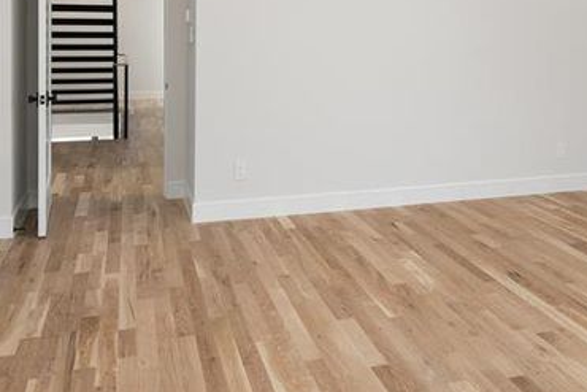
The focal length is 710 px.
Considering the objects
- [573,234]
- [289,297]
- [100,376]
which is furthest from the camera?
[573,234]

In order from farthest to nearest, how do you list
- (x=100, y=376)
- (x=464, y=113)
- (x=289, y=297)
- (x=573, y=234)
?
(x=464, y=113) > (x=573, y=234) > (x=289, y=297) > (x=100, y=376)

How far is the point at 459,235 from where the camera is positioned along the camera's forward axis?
4.48 meters

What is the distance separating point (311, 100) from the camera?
4.96m

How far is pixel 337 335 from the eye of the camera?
10.2 ft

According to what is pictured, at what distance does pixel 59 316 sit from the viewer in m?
3.39

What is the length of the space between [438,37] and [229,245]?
2195 mm

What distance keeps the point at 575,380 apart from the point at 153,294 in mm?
1998

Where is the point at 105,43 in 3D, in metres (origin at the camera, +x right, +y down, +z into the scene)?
(-2.18, -1.82, 8.36)

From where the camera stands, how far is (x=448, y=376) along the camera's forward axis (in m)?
2.72

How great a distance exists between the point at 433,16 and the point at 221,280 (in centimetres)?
258

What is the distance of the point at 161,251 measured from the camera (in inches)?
170

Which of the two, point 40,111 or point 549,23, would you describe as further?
point 549,23

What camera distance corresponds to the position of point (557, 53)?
5394mm

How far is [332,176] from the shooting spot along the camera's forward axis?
5107 mm

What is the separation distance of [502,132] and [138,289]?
3075 mm

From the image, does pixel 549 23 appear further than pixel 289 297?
Yes

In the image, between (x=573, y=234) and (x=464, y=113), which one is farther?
(x=464, y=113)

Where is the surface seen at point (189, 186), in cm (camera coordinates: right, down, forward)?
(-74, -9, 530)

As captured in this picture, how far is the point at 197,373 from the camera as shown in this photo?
281cm

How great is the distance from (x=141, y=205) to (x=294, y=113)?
4.52 feet

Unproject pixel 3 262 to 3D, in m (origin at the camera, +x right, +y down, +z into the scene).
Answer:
(-1.59, 0.34, 4.18)

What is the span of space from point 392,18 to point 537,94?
1375 millimetres
